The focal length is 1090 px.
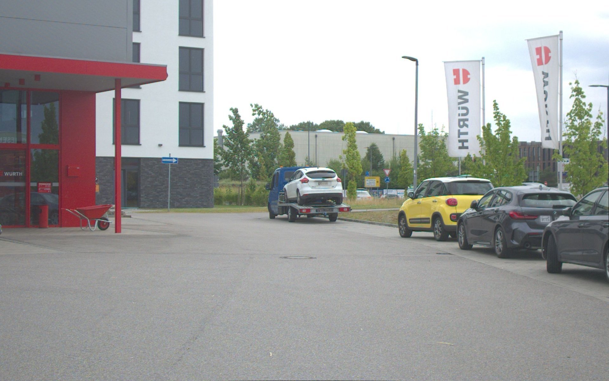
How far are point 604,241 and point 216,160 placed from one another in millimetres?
48545

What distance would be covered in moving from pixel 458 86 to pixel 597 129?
1114cm

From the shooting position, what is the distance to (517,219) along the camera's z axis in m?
21.2

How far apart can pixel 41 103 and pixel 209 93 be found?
32372 millimetres

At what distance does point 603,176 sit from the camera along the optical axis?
33.7 m

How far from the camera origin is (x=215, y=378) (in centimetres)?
822

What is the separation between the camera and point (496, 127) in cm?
3991

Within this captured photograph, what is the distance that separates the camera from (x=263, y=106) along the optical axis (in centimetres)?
6798

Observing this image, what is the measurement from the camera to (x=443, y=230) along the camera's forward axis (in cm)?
2804

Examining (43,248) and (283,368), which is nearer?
(283,368)

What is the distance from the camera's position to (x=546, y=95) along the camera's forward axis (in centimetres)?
3856

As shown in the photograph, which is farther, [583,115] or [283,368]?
[583,115]

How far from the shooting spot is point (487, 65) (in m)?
44.2

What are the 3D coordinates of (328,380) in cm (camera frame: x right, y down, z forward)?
(19, 145, 820)

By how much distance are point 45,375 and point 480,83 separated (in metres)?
37.7

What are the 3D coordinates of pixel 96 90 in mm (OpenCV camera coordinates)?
(-6105, -2847, 32247)

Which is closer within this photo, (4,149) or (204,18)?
(4,149)

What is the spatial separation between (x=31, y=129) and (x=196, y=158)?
28.1 meters

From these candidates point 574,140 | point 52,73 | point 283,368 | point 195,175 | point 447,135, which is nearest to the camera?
point 283,368

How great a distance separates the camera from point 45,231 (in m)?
27.2

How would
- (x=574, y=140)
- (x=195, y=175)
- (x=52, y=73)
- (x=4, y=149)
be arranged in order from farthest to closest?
(x=195, y=175) > (x=574, y=140) > (x=4, y=149) > (x=52, y=73)

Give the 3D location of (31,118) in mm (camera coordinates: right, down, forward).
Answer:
(-8766, -2182, 35127)

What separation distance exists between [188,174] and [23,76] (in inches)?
1358
